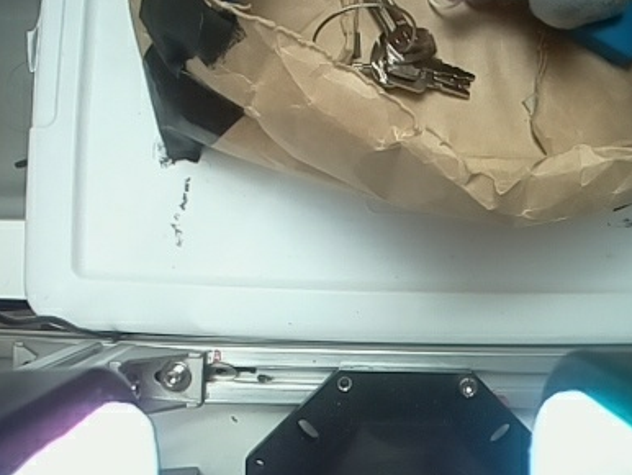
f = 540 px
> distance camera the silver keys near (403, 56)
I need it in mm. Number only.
267
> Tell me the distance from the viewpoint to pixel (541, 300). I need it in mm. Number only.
270
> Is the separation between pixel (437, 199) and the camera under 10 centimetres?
No
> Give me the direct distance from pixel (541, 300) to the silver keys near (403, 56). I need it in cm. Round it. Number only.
14
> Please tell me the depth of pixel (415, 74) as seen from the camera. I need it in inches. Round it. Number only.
11
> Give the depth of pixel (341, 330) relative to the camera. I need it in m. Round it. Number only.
0.27
